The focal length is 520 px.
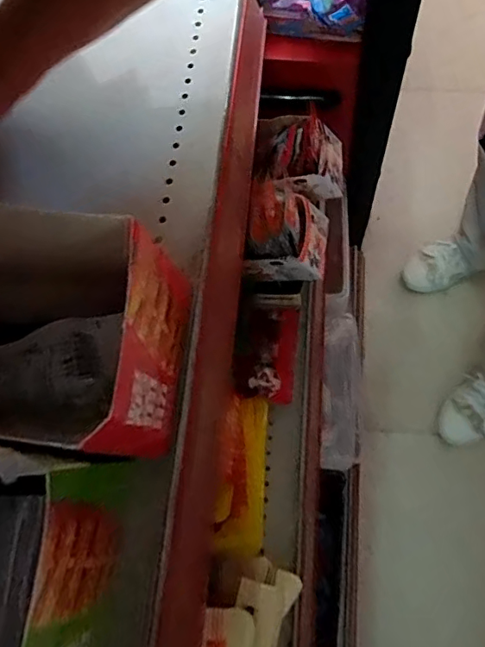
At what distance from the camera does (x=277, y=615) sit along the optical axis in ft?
1.822

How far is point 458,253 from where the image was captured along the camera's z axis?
104.0cm

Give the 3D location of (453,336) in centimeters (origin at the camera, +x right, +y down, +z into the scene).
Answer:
(43.0, 1.9, 106.9)

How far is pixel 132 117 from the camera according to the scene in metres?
0.373

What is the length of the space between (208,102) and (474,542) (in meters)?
1.331

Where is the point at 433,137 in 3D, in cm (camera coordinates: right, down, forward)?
(46.2, -44.8, 116.2)

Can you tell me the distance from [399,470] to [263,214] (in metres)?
1.293

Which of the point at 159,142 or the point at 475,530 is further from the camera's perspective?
the point at 475,530

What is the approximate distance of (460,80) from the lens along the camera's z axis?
112.3cm

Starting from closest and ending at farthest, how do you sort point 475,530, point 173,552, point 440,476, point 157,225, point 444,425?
point 173,552 → point 157,225 → point 444,425 → point 475,530 → point 440,476

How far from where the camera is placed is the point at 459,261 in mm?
1044

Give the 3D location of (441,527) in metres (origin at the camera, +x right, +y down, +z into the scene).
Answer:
(0.503, 0.480, 1.440)

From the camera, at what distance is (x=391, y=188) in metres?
1.191

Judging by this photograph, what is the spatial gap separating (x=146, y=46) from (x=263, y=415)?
0.405 meters

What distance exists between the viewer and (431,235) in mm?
1170

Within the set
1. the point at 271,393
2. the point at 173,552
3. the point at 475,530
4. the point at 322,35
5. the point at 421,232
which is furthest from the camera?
the point at 475,530

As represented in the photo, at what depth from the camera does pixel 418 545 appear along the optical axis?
4.738ft

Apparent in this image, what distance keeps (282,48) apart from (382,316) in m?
0.683

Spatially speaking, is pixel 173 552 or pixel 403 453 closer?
pixel 173 552

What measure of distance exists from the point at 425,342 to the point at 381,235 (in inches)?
10.46

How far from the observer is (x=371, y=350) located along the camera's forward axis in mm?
1095

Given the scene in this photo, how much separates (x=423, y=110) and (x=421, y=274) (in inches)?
16.47

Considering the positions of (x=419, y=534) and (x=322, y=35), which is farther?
(x=419, y=534)
